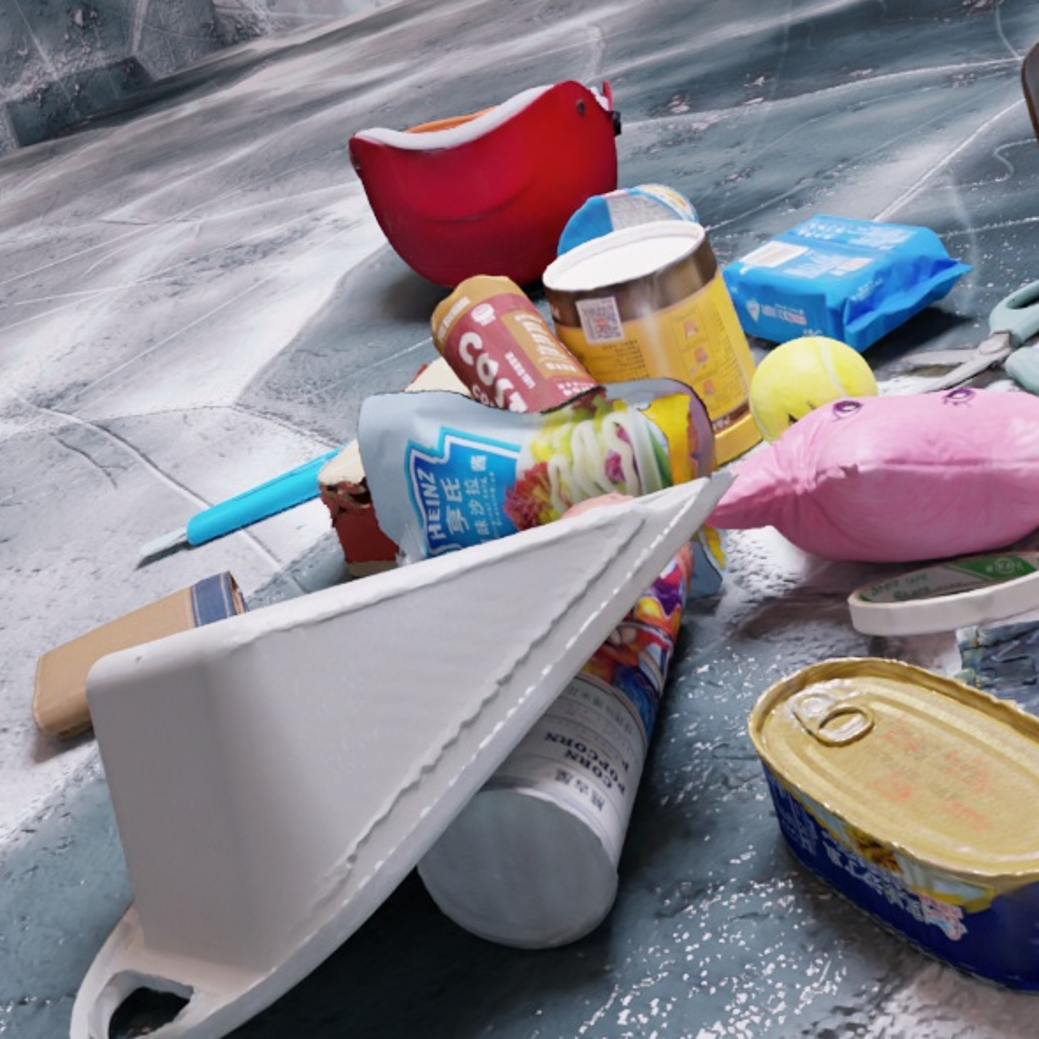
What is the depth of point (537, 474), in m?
0.763
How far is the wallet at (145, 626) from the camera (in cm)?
84.7
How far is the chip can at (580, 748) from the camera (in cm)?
64.5
